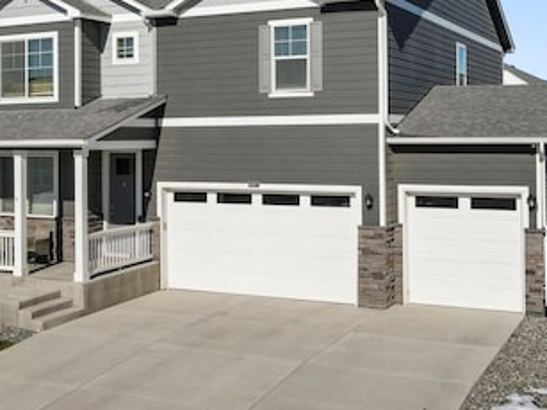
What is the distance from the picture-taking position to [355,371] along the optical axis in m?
11.6

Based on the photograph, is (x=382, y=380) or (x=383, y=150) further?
(x=383, y=150)

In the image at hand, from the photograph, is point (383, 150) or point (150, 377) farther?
point (383, 150)

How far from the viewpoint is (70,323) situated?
47.1ft

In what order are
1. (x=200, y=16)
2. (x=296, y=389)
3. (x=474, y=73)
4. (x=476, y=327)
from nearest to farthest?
1. (x=296, y=389)
2. (x=476, y=327)
3. (x=200, y=16)
4. (x=474, y=73)

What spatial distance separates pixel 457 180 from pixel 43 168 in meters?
9.94

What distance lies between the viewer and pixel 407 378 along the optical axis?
36.6ft

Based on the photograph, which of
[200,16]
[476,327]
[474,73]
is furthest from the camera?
[474,73]

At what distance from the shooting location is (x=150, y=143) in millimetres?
17317

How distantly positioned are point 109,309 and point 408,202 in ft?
21.5

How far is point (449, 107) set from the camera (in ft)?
54.5

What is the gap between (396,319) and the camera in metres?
14.6

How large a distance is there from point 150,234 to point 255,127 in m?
3.59

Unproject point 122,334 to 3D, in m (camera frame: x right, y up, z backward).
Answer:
(-2.69, -2.27, -13.66)

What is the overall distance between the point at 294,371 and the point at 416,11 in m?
9.15

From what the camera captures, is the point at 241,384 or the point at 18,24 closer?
the point at 241,384

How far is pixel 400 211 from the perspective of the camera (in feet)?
52.4

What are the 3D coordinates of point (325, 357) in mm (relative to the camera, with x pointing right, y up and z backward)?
(816, -2394, -12306)

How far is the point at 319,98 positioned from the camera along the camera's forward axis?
1587 centimetres

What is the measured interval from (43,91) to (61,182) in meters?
2.27

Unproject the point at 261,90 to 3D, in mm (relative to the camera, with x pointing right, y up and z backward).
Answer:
(-271, 2506, -16307)

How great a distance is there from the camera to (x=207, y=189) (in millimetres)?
17092

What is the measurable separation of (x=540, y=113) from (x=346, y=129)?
3925 mm
